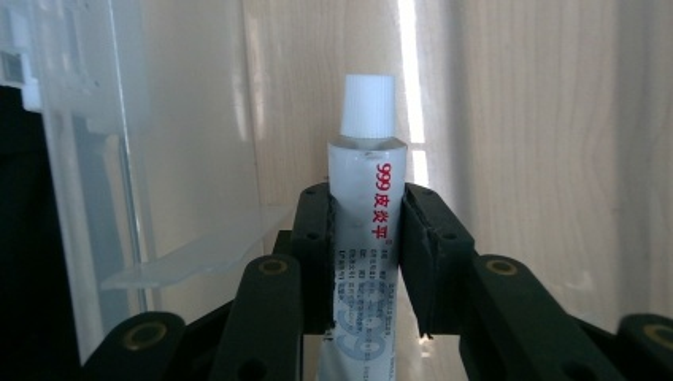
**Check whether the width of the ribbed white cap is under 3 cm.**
Yes.

